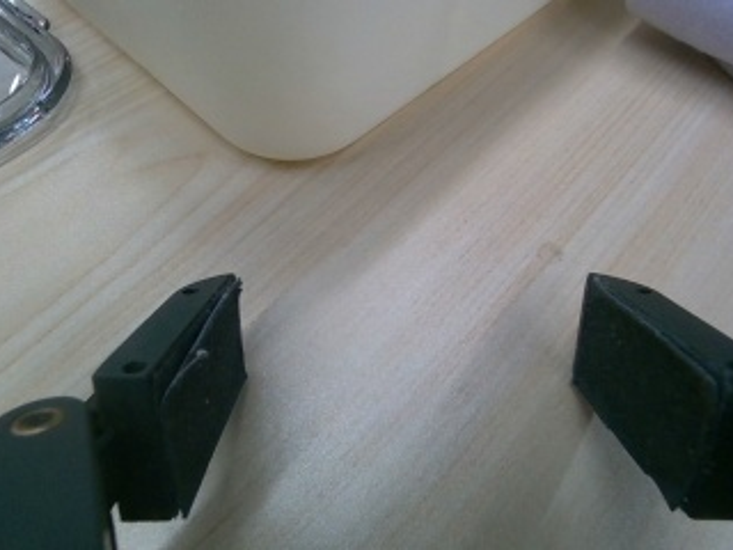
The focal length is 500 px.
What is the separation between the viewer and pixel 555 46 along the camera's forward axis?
6.27 inches

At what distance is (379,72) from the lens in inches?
4.71

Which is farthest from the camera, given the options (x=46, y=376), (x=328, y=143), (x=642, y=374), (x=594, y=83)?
(x=594, y=83)

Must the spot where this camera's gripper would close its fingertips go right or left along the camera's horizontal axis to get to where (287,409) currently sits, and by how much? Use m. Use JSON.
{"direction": "left", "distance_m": 0.025}

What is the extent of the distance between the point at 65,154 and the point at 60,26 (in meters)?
0.058

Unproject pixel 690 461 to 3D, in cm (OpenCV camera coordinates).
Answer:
(4.1, 2.3, 6.2)

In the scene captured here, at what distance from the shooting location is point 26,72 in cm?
14.8

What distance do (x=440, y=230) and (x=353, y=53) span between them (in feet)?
0.149

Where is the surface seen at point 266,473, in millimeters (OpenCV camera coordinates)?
(-19, 38, 95)

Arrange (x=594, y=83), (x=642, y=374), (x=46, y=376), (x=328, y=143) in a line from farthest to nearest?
1. (x=594, y=83)
2. (x=328, y=143)
3. (x=46, y=376)
4. (x=642, y=374)

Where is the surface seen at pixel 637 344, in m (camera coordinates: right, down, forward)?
(0.039, 0.010, 0.071)

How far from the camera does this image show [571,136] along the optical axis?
14.0 centimetres

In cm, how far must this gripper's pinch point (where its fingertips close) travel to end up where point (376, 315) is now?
0.7

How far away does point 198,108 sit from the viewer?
0.433ft

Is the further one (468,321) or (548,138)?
(548,138)

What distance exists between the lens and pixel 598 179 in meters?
0.132

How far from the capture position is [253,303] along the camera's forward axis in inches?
4.42

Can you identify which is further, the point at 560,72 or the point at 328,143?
the point at 560,72

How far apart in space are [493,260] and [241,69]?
0.071 m

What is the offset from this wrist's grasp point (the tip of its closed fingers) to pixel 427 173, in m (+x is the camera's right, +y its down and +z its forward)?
(0.008, -0.035, 0.019)

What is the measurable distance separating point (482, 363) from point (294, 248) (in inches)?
2.00

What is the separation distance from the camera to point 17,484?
0.048m

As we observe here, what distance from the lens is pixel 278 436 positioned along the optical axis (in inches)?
3.87

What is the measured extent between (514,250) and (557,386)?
0.110 ft

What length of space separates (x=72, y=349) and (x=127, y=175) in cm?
4.8

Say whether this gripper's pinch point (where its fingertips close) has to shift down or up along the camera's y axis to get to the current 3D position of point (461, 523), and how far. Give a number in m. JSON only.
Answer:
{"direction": "down", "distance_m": 0.038}

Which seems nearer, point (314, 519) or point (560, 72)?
point (314, 519)
